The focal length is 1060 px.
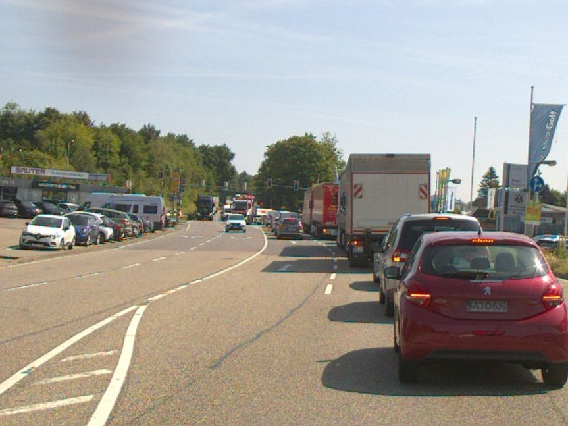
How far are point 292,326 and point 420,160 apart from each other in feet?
62.9

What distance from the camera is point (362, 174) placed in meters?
34.6

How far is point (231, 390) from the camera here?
9980mm

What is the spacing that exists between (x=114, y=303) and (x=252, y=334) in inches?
218

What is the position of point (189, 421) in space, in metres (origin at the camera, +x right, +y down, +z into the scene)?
(-0.76, 1.58, 8.46)

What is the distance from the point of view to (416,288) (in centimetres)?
1038

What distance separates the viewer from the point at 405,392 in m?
9.96

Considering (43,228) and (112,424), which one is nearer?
(112,424)

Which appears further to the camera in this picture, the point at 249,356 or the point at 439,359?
the point at 249,356

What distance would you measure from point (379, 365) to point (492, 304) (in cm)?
204

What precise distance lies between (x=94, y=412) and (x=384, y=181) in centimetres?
2633

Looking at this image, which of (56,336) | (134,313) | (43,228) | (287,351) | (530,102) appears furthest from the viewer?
(530,102)

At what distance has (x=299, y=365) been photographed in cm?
1171

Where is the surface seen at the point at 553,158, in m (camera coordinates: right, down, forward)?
(11.08, -2.15, 43.64)

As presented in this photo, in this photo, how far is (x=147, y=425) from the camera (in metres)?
8.21

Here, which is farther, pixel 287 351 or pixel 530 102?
pixel 530 102

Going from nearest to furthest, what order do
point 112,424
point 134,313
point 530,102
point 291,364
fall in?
point 112,424, point 291,364, point 134,313, point 530,102

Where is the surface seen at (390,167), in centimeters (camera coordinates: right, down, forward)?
(346, -141, 3444)

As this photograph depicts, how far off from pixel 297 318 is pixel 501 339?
7695 millimetres

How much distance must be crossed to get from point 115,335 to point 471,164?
173ft

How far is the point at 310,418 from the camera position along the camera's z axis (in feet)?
28.2

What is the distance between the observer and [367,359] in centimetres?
1247

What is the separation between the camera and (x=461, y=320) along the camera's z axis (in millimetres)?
10170
